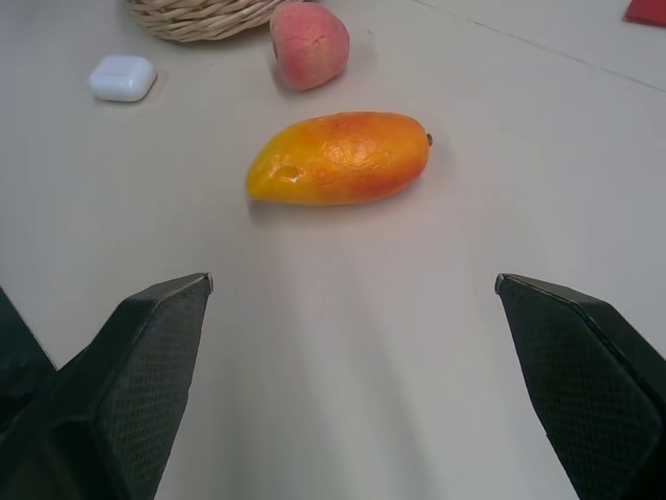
- Guess how far the basket at (172,20) is from the lens. I need it in inches. Leave out the unit.
= 13.5
- 3 in wide hole, the mango at (346,158) pass or not
Reply YES or NO.
= YES
- Need to know how long the mango at (346,158) is before moving on. I need it in inches. Leave out the unit.
= 3.9
- Please tell me the depth of the mango at (346,158) as seen from the camera. I need it in inches. Leave out the unit.
= 9.0
